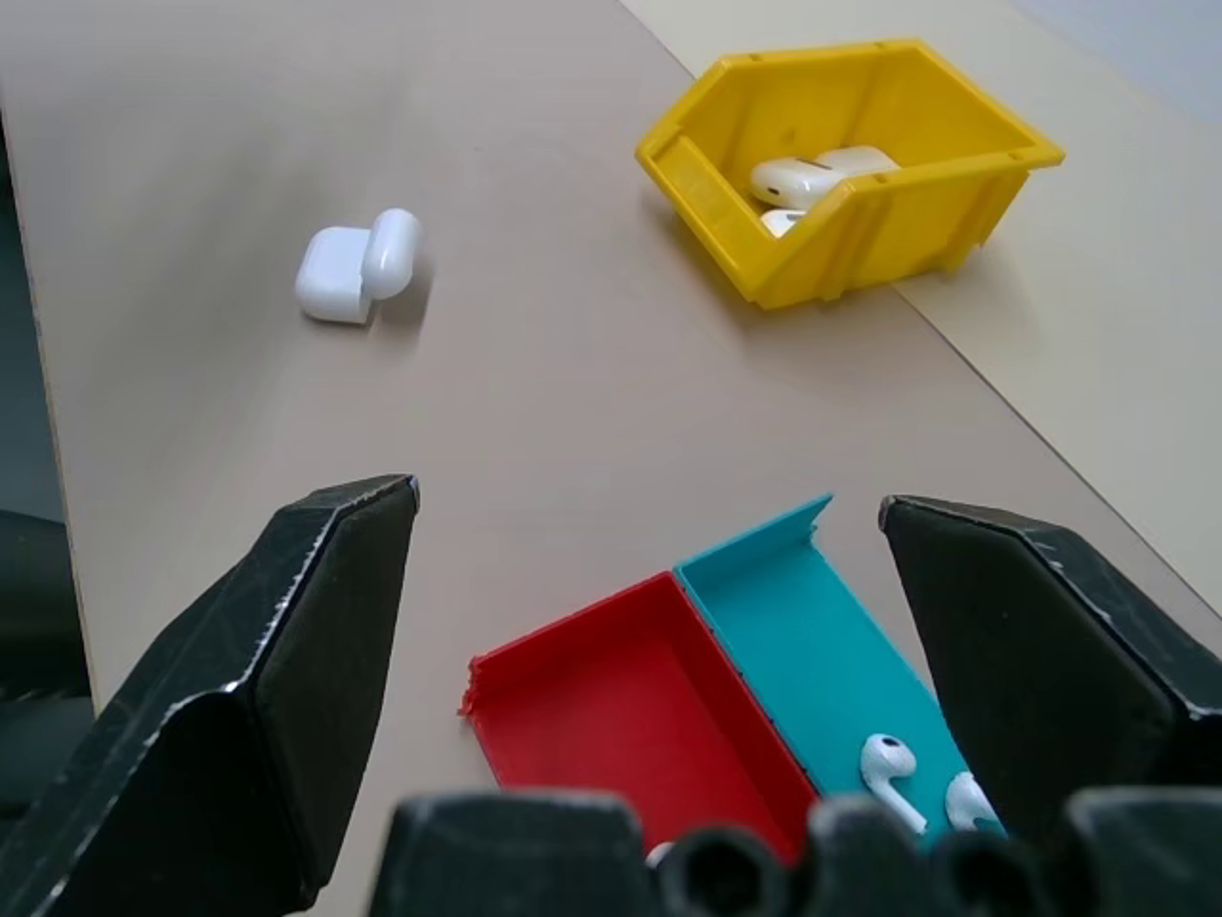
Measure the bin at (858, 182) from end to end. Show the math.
Physical size ≈ 16.1 cm
Endpoints: (726, 58), (952, 270)
Size in the image = √((952 - 726)² + (270 - 58)²) = 310 px
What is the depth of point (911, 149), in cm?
41.5
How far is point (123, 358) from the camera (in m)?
0.295
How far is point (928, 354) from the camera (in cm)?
36.0
